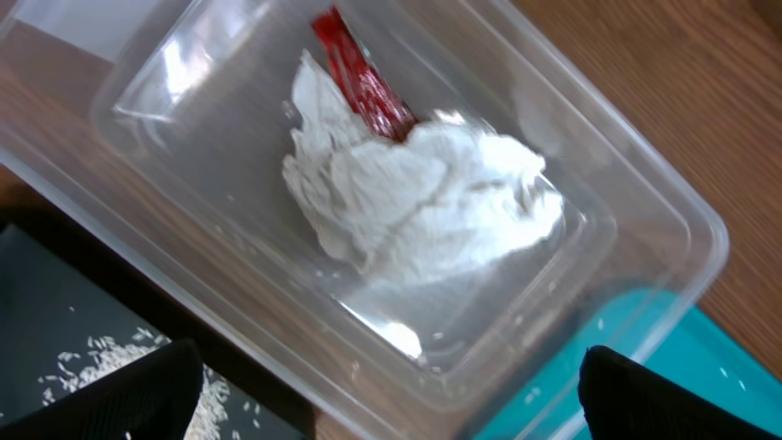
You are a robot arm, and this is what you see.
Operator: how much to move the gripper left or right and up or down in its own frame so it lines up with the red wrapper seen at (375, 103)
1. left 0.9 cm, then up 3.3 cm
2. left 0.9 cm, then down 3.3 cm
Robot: 1
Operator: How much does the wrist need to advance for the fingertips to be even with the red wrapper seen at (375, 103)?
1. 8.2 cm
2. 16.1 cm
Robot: 2
